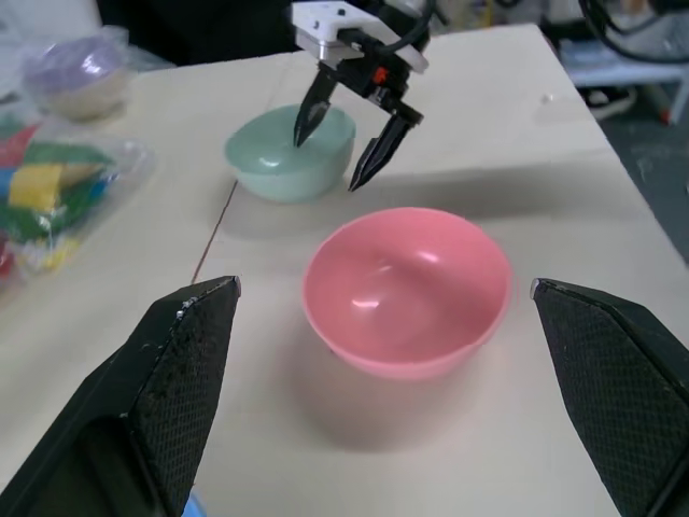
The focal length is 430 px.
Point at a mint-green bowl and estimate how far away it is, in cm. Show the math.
Position in the image: (269, 151)
Endpoints: (225, 153), (351, 153)
Size in the image = 351 - 225 = 126 px
Real size: about 12.1 cm
Distance from the camera = focal length * real size / size in the image = 430 * 12.1 / 126 = 41.3 cm
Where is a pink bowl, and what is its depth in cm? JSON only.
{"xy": [407, 288], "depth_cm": 30.6}
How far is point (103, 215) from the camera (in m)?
0.424
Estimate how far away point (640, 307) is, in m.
0.075
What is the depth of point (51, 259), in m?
0.385
